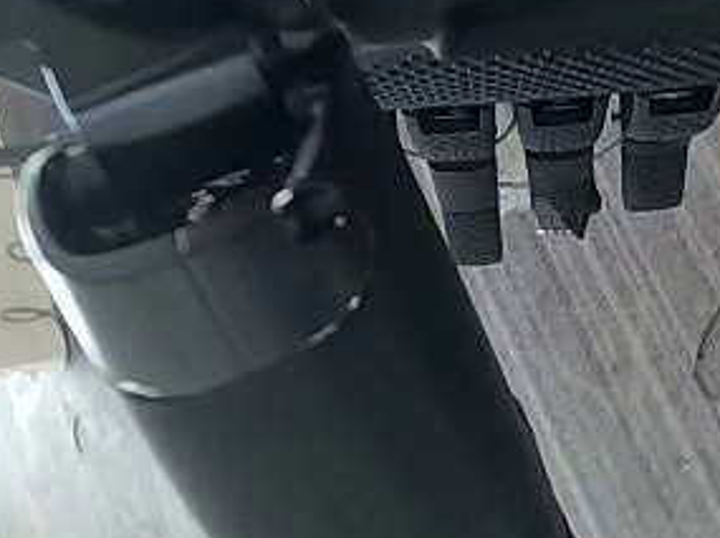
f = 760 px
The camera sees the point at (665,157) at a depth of 15.3 cm.
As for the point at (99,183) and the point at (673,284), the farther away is the point at (673,284).
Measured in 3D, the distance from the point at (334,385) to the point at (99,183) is 2.5 cm.
